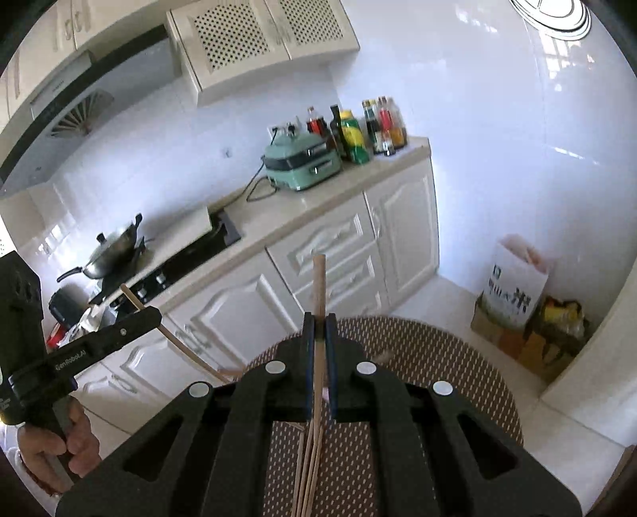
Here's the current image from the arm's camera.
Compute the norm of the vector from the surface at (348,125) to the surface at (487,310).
97.7 centimetres.
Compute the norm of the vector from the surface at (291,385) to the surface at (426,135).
111.2 centimetres.
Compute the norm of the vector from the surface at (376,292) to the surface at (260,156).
89.5 centimetres.
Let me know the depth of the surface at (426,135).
89.3 centimetres.
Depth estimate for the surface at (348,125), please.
88.1 centimetres.
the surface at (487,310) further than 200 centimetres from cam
Nope.
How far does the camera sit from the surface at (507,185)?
67.7 centimetres.
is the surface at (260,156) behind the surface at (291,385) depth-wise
Yep.
